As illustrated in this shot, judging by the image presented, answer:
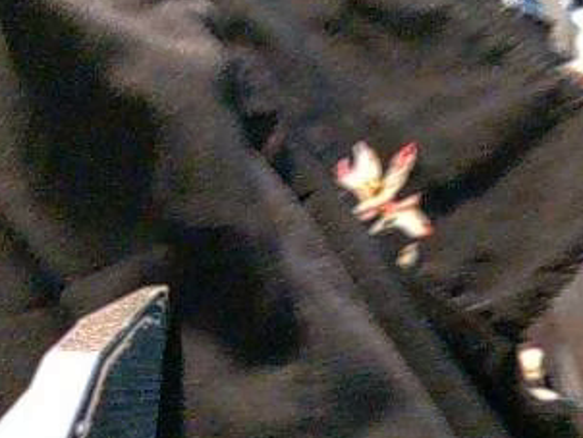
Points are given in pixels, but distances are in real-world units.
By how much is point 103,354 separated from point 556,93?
112 millimetres

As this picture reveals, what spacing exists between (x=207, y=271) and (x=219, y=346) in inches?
0.44

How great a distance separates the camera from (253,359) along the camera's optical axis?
0.381 feet

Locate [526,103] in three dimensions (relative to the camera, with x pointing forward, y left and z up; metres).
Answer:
(0.160, -0.049, 0.024)

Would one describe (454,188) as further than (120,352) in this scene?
Yes

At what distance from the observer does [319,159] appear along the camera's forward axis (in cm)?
15.5

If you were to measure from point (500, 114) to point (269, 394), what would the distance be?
8.1cm

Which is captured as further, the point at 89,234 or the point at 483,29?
the point at 483,29

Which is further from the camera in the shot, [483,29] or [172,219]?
[483,29]

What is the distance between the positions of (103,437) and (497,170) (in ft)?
0.339

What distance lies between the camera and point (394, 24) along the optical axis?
170 millimetres

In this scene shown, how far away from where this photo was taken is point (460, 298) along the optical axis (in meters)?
0.146

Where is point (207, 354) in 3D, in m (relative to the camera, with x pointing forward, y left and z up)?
(0.116, 0.012, -0.020)

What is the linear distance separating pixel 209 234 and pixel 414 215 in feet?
0.179

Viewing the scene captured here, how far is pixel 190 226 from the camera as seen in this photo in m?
0.117

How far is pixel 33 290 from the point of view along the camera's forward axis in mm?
121

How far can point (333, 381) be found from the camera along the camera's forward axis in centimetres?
11.6

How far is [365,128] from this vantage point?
0.538 feet

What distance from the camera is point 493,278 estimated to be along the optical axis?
0.147 metres

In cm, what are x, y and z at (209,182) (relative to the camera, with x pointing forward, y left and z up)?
(11.8, 1.2, 0.6)

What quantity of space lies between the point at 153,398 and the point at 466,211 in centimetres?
8.3
